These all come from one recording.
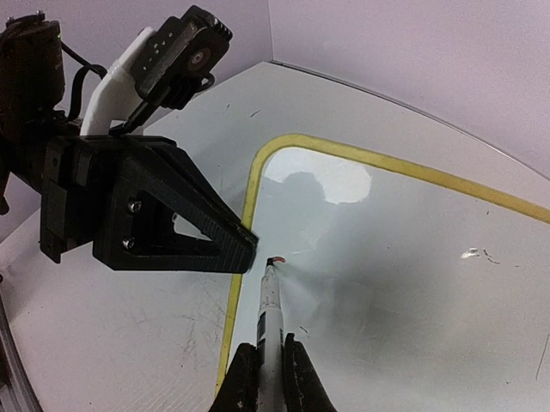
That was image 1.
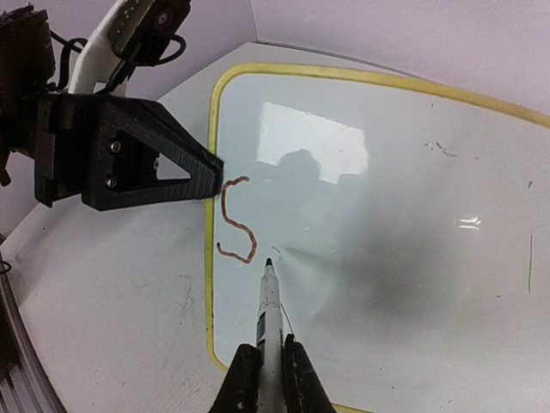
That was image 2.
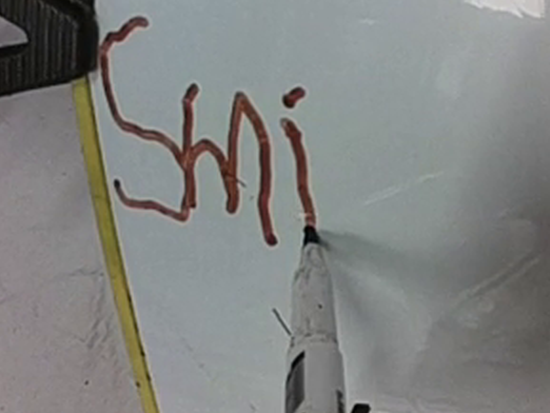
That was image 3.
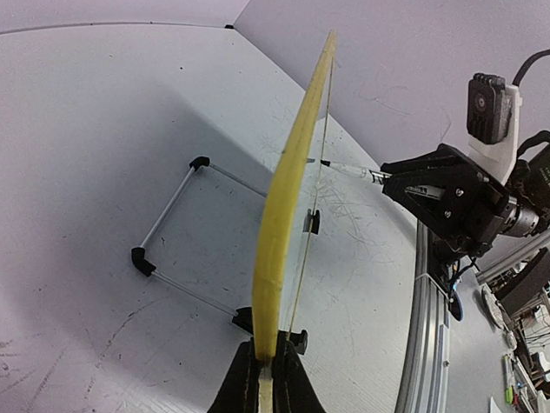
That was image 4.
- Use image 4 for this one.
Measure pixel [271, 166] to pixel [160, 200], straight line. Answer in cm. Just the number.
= 19.2
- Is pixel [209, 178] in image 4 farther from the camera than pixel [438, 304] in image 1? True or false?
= true
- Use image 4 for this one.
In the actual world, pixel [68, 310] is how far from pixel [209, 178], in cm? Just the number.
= 20.9
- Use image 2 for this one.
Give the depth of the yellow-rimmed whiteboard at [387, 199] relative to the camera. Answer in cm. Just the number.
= 12.9
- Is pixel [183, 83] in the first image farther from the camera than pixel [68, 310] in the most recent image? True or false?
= false
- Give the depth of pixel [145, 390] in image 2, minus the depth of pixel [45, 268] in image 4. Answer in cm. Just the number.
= 5.4
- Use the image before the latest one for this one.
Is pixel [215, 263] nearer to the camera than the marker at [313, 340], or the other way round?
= marker at [313, 340]
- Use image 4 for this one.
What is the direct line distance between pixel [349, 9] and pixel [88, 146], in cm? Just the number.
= 68.8
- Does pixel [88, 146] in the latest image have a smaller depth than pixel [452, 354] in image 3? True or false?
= false
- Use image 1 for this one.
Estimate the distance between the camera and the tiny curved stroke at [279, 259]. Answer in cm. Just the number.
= 14.3
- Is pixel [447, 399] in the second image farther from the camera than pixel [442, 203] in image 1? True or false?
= true
